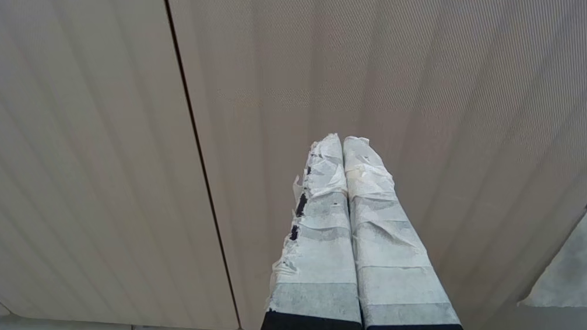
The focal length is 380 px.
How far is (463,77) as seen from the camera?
30.4 cm

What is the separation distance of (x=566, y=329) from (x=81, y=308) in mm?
883

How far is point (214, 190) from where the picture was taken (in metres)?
0.413

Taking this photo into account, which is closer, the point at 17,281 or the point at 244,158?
the point at 244,158

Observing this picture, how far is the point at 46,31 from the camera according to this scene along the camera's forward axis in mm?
299

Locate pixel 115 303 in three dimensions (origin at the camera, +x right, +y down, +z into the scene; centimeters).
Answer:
(-28.9, 22.6, 62.3)

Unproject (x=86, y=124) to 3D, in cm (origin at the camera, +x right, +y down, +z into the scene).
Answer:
(-19.2, -3.8, 36.1)

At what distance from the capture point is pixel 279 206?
1.398 feet

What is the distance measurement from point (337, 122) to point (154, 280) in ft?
1.269

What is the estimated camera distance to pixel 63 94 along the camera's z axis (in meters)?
0.339

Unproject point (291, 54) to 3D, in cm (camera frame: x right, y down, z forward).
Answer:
(0.0, -8.7, 29.9)

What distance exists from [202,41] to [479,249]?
40.2 cm

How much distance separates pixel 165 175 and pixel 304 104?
0.172 metres

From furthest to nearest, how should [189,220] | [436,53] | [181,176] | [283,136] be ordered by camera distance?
[189,220] > [181,176] > [283,136] > [436,53]

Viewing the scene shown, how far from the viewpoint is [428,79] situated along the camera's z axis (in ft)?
1.005

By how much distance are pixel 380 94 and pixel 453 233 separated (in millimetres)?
224

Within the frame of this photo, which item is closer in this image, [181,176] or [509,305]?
[181,176]

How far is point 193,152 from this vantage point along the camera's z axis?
37.7cm

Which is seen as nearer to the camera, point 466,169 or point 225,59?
point 225,59

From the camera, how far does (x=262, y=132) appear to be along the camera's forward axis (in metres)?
0.354

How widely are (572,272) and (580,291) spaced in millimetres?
70

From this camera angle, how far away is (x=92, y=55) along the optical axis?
311 millimetres

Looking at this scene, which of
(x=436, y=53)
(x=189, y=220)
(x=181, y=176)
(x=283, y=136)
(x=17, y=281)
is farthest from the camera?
(x=17, y=281)
